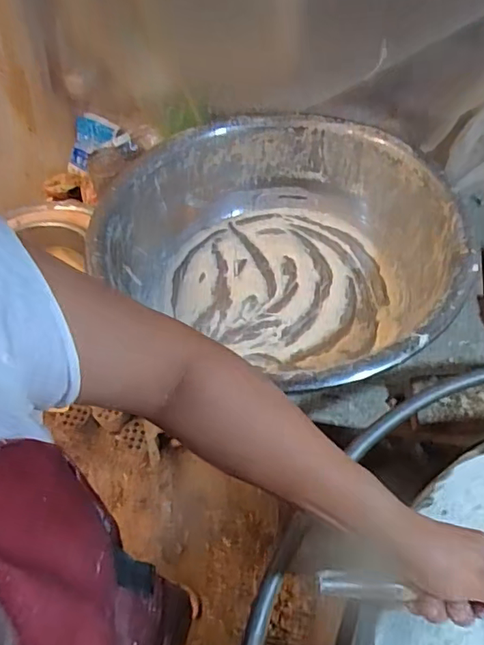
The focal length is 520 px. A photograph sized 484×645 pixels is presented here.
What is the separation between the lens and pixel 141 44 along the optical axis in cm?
103.2

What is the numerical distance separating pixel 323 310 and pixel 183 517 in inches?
29.16

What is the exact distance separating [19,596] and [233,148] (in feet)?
3.07

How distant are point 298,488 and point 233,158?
2.655 feet

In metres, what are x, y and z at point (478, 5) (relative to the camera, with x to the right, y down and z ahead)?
(0.398, -0.534, 0.888)

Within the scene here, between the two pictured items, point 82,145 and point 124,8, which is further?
point 82,145

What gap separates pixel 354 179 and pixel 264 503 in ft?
2.77

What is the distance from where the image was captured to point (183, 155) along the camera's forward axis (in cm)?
99.3

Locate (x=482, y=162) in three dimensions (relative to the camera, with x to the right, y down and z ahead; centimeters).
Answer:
(41.6, -27.6, 91.2)

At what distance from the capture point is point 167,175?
983 millimetres

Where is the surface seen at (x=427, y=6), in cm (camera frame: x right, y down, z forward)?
(33.8, -57.5, 95.8)

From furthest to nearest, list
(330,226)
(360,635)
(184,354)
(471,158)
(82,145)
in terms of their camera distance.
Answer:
(82,145)
(330,226)
(471,158)
(360,635)
(184,354)

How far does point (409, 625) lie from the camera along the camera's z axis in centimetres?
46.7

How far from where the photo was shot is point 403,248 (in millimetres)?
969

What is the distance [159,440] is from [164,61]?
0.94 metres

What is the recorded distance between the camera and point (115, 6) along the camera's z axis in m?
0.99

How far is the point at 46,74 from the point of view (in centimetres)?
112.9

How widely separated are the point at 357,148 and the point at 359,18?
0.890ft

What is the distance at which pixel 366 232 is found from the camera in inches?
40.76

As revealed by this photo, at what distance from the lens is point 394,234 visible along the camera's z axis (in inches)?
39.10

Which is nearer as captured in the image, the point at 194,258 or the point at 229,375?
the point at 229,375

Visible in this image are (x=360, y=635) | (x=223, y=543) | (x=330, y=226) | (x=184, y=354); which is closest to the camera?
(x=184, y=354)

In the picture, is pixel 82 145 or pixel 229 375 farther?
pixel 82 145
